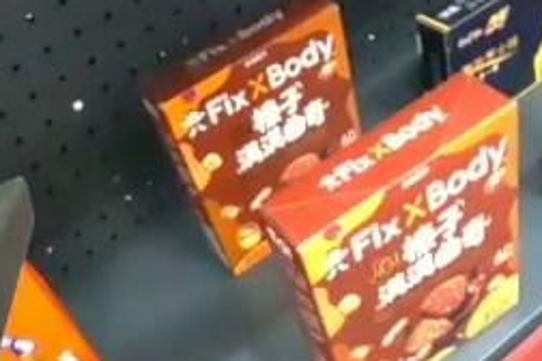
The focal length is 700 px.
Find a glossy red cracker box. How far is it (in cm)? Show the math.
Position in the image: (394, 235)
Endpoints: (302, 317), (517, 174)
Size in the image = sqrt((517 - 302)**2 + (317 - 174)**2) = 258 px
True size ~ 14.5 cm
Distance = focal length * true size / size in the image = 700 * 14.5 / 258 = 39.3 cm
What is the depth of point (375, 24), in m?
0.67
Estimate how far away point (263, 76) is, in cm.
47.2
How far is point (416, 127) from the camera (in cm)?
36.2
